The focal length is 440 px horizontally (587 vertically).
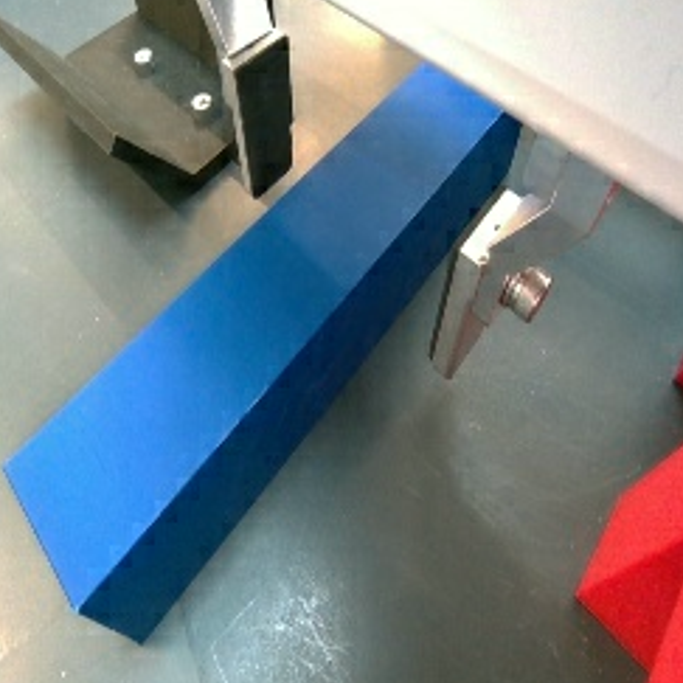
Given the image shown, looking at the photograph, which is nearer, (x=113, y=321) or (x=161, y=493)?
(x=161, y=493)

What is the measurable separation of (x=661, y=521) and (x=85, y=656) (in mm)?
146

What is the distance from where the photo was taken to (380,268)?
0.135m

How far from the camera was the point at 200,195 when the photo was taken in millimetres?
197

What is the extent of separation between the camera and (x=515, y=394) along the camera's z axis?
152 mm

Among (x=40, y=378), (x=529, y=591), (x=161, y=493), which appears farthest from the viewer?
(x=40, y=378)

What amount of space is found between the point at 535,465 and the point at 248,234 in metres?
0.106

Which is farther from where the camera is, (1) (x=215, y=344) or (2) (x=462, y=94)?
(2) (x=462, y=94)

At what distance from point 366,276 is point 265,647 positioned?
83 millimetres

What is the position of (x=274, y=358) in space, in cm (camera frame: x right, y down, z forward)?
(-1.8, 0.3, 11.6)

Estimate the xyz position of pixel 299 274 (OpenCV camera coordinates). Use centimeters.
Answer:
(-1.2, -1.5, 12.8)

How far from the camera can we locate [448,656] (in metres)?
0.118

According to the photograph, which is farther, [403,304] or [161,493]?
[403,304]

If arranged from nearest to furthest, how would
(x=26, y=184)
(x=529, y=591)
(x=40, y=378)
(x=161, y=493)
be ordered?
(x=161, y=493)
(x=529, y=591)
(x=40, y=378)
(x=26, y=184)

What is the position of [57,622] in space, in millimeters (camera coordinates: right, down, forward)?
(-81, 61, 122)

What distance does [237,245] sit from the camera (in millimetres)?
134

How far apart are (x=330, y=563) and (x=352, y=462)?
2.5cm

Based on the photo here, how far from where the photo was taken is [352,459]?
0.467 ft

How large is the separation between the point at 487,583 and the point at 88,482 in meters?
0.108

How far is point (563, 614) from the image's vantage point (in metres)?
0.122

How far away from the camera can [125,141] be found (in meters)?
0.162

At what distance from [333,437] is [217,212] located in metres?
0.097

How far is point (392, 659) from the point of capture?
0.386 feet
